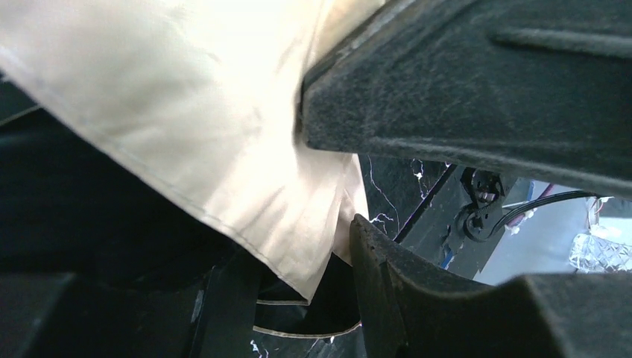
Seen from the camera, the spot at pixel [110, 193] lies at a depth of 10.9cm.
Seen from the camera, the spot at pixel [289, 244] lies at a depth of 10.4cm.
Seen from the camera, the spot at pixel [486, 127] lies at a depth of 6.1cm.
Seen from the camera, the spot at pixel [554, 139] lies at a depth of 6.2cm.
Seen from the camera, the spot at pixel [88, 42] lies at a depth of 6.1cm.
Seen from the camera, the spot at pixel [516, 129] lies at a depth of 6.1cm.
